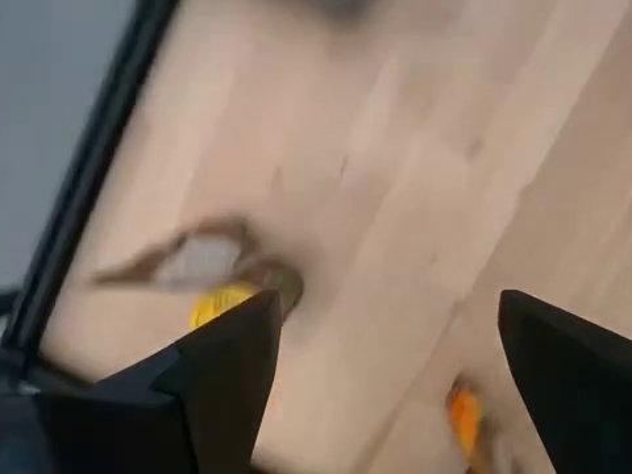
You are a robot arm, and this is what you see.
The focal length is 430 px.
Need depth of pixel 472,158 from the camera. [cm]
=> Pixel 472,158 sits about 31.8 cm away.
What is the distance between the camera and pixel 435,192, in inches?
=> It's roughly 12.8 in from the lens.
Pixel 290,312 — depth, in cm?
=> Roughly 34.4 cm from the viewpoint.
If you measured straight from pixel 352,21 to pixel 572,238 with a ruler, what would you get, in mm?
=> Roughly 236 mm in a straight line.
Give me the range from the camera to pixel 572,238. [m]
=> Estimated at 0.314 m.
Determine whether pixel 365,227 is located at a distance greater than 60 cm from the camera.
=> No
